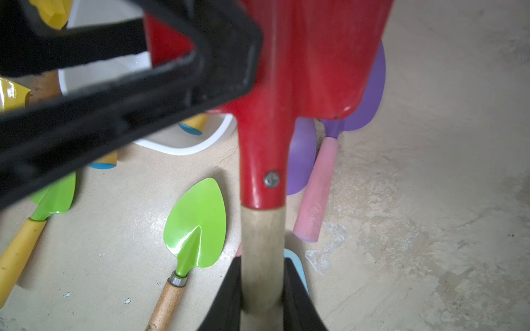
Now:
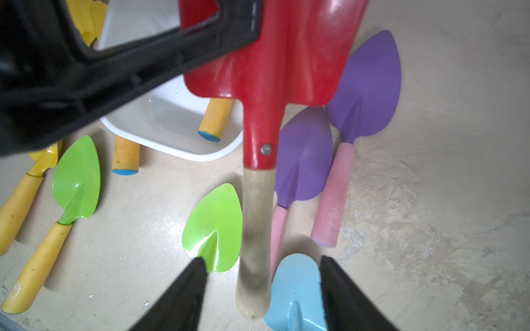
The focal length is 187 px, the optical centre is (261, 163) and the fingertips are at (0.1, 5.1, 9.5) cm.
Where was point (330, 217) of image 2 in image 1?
[312, 211]
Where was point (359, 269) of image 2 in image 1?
[341, 263]
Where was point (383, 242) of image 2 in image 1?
[365, 236]
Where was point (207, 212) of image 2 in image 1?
[190, 207]
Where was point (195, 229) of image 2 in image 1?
[177, 225]
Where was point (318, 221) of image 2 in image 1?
[301, 216]
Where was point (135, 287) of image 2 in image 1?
[115, 283]
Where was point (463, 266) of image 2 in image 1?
[439, 258]
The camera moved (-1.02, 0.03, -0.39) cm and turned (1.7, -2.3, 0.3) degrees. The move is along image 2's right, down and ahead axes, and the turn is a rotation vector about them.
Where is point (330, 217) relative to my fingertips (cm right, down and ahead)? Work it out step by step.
In image 1: (312, 211)
Lens distortion: small
With the camera's turn undone = (312, 211) rotated by (-1.7, 2.3, -0.3) degrees = (321, 217)
Disparity in x = 321 − 330 = -9 px, too small to triangulate
Estimated depth ≈ 18.5 cm
Right of the camera ≈ 6.9 cm
Down from the camera ≈ 4.9 cm
From the fingertips = (right, down, depth) − fingertips = (6.9, 4.9, 18.5) − (0.1, 5.1, 9.5) = (6.8, -0.2, 9.0) cm
Between the fingers? no
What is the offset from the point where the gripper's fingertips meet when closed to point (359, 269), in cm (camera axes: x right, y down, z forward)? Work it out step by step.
In image 1: (341, 263)
Lens distortion: small
With the camera's turn undone = (341, 263) rotated by (-1.7, 2.3, -0.3) degrees = (352, 272)
Disparity in x = 352 − 359 = -7 px, too small to triangulate
Estimated depth ≈ 21.3 cm
Right of the camera ≈ 11.2 cm
Down from the camera ≈ 11.3 cm
From the fingertips = (right, down, depth) − fingertips = (11.2, 11.3, 21.3) − (0.1, 5.1, 9.5) = (11.1, 6.2, 11.8) cm
Between the fingers? no
